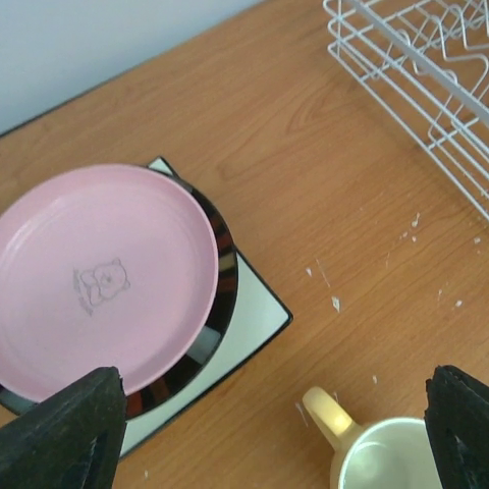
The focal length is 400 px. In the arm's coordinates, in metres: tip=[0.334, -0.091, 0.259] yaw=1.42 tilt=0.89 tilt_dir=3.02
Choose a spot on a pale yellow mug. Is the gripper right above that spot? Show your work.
Pale yellow mug: pixel (385, 453)
Spot straight below the gripper: (284, 427)
Error right in the picture ≈ 0.077 m
Error up in the picture ≈ -0.019 m
Picture right, in the arm's axes = (cos(yaw), sin(yaw)) = (cos(1.42), sin(1.42)) = (0.150, 0.989)
Picture up, in the arm's axes = (-sin(yaw), cos(yaw)) = (-0.989, 0.150)
Move = error right × picture right + error up × picture up = 0.077 × (0.150, 0.989) + (-0.019) × (-0.989, 0.150) = (0.030, 0.073) m
Goal = tip + move = (0.334, -0.091) + (0.030, 0.073) = (0.364, -0.018) m
Length of the move = √(0.030² + 0.073²) = 0.079 m
Lined up (within 0.02 m)? 0.079 ≥ 0.02, so no
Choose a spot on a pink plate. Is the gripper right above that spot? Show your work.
Pink plate: pixel (93, 275)
Spot straight below the gripper: (284, 427)
Error right in the picture ≈ -0.161 m
Error up in the picture ≈ 0.115 m
Picture right, in the arm's axes = (cos(yaw), sin(yaw)) = (cos(1.42), sin(1.42)) = (0.150, 0.989)
Picture up, in the arm's axes = (-sin(yaw), cos(yaw)) = (-0.989, 0.150)
Move = error right × picture right + error up × picture up = -0.161 × (0.150, 0.989) + 0.115 × (-0.989, 0.150) = (-0.138, -0.142) m
Goal = tip + move = (0.334, -0.091) + (-0.138, -0.142) = (0.196, -0.233) m
Length of the move = √((-0.138)² + (-0.142)²) = 0.198 m
Lined up (within 0.02 m)? 0.198 ≥ 0.02, so no
